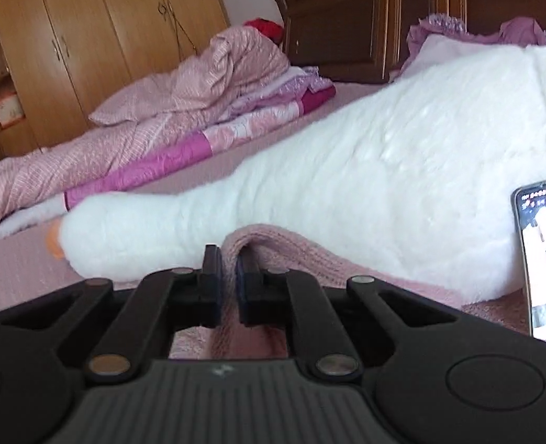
What's the camera's distance to the point at (264, 51)?
I'd say 39.1 inches.
Tell me the distance between the camera and the point at (86, 3).
That's 82.1 inches.
the point at (14, 28) further from lens than the point at (88, 317)
(yes/no)
Yes
How much is the distance from the point at (14, 28) to the point at (264, 51)?
Around 84.1 inches.
Is the camera more than 11 inches away from the point at (154, 254)? (yes/no)
Yes
How far off is the point at (296, 30) from whoever took this picture?
Roughly 61.1 inches.
